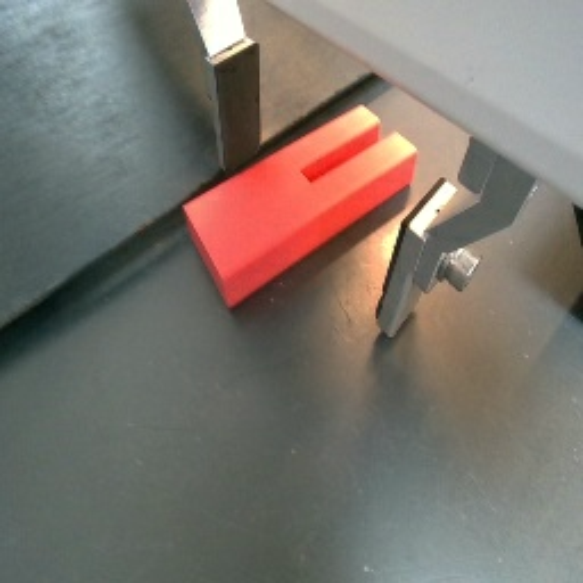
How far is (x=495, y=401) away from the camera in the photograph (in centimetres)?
11.6

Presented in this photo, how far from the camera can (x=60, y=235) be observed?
0.470ft

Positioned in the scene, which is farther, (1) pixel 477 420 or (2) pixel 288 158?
(2) pixel 288 158

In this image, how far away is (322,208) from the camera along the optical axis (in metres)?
0.146

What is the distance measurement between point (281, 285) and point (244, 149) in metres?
0.057

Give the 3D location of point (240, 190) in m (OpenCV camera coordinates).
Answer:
(-0.019, -0.034, 0.155)

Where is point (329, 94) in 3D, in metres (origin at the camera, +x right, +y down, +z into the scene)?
(0.025, -0.083, 0.197)

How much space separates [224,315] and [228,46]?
0.269ft

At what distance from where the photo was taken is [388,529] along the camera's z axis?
3.93 inches

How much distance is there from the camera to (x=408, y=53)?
0.226 feet

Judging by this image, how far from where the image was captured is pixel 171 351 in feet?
0.440

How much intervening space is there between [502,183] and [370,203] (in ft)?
0.262

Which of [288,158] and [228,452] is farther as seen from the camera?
[288,158]

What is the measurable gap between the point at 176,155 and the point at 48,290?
0.223 ft

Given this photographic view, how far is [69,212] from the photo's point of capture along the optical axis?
0.476 feet

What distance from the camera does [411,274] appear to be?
0.370ft

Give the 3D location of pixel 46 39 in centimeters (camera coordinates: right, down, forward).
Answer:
(-9.7, -7.8, 14.4)

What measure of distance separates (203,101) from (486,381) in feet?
0.486

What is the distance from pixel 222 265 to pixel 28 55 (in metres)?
0.101

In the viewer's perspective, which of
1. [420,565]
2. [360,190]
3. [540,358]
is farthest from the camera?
[360,190]

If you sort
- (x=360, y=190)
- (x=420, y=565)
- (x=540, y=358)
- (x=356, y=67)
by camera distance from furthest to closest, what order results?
(x=356, y=67), (x=360, y=190), (x=540, y=358), (x=420, y=565)

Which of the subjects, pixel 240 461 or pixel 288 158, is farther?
pixel 288 158

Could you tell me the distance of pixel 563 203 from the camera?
0.160 meters
